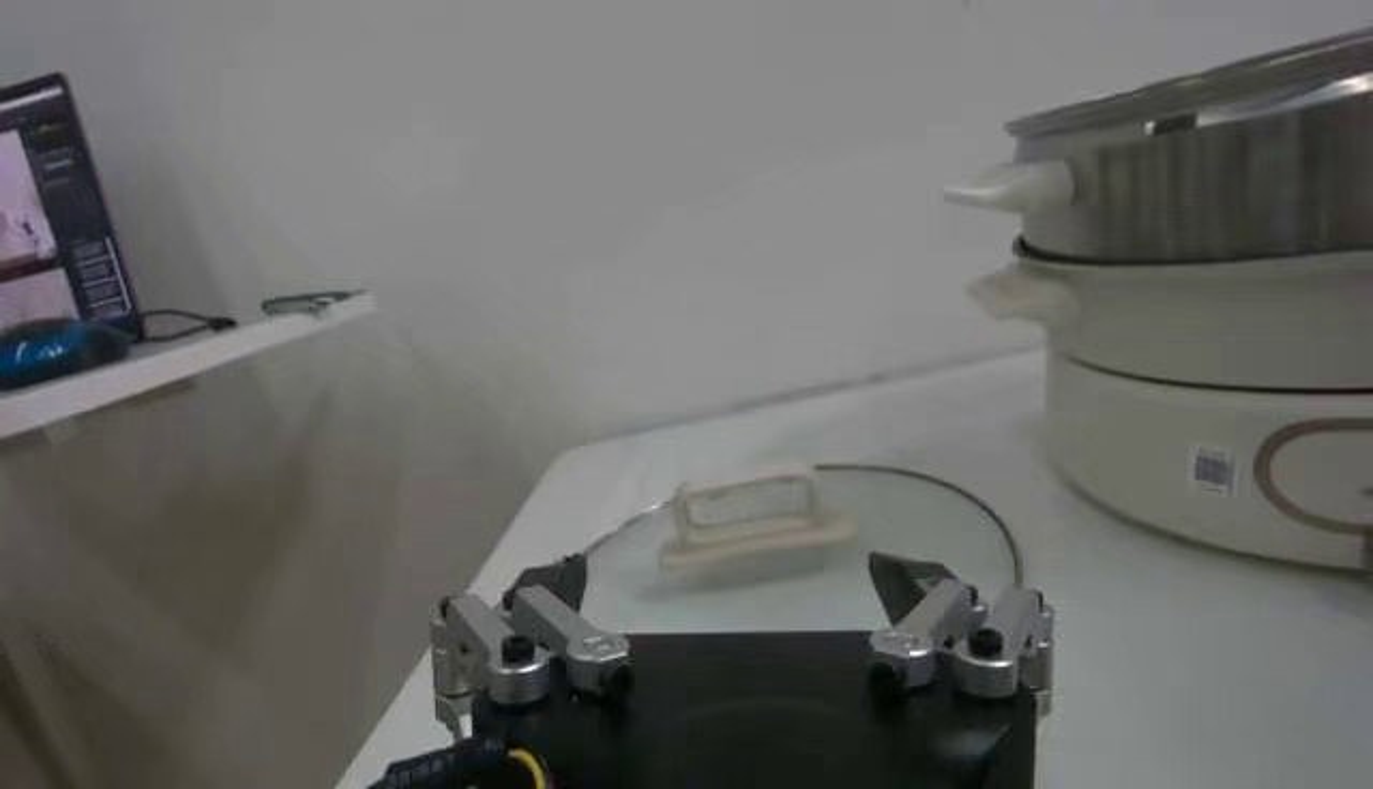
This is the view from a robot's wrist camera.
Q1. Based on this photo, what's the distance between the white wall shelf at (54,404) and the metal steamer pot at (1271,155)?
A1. Roughly 22.6 inches in a straight line.

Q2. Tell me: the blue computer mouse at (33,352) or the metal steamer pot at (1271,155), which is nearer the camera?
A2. the metal steamer pot

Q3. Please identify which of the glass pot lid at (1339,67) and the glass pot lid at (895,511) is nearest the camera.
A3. Closer: the glass pot lid at (1339,67)

